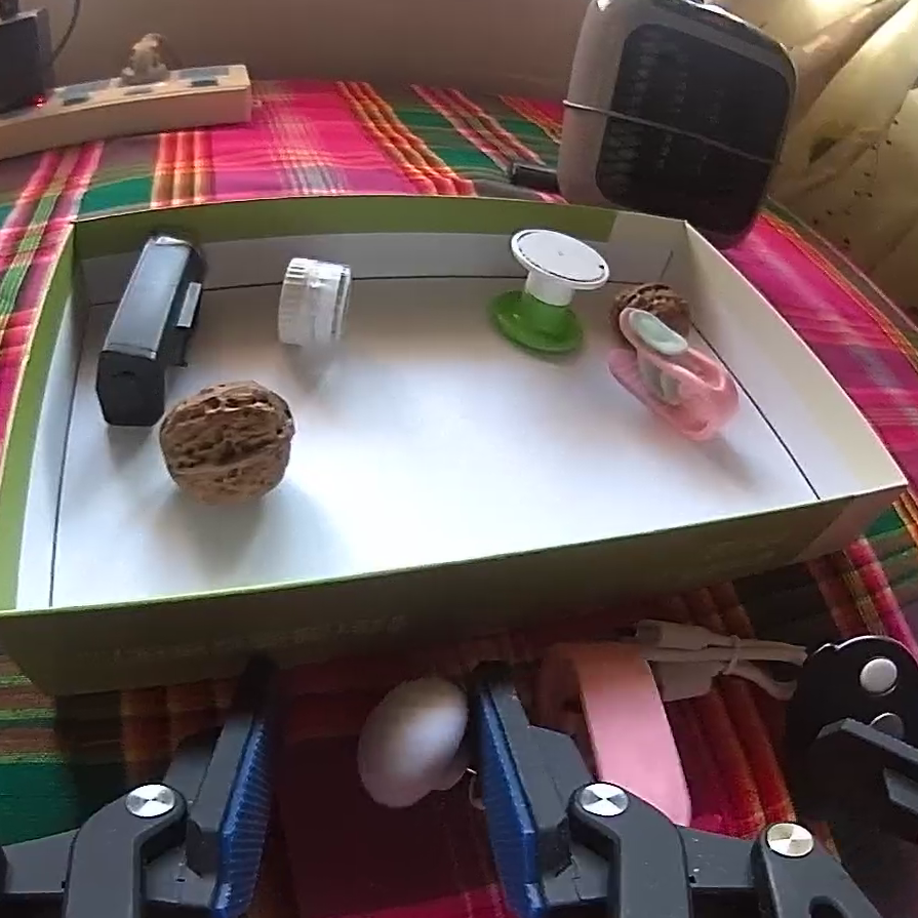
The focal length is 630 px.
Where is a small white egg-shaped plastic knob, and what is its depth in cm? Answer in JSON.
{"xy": [415, 753], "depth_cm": 10.4}
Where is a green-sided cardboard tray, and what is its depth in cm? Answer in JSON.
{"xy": [272, 633], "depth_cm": 11.4}
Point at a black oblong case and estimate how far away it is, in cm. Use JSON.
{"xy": [151, 330], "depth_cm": 15.4}
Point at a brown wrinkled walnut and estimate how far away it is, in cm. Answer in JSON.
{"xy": [226, 440], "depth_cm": 13.7}
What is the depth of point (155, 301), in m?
0.161
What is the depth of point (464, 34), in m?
0.435
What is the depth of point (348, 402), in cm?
18.1
